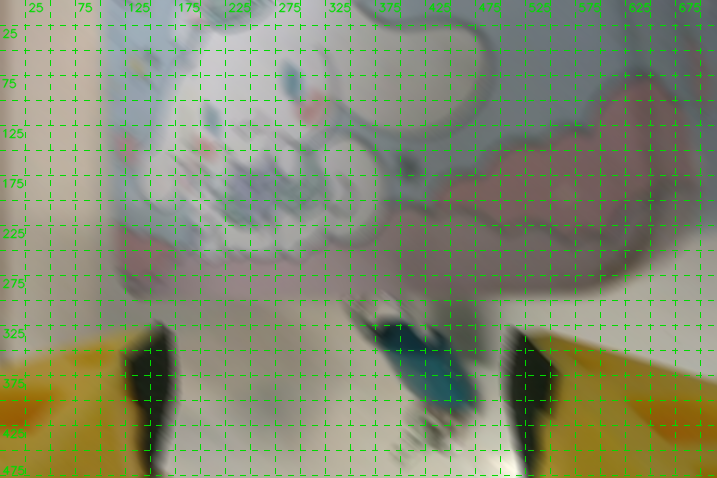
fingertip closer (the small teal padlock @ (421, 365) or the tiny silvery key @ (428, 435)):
small teal padlock
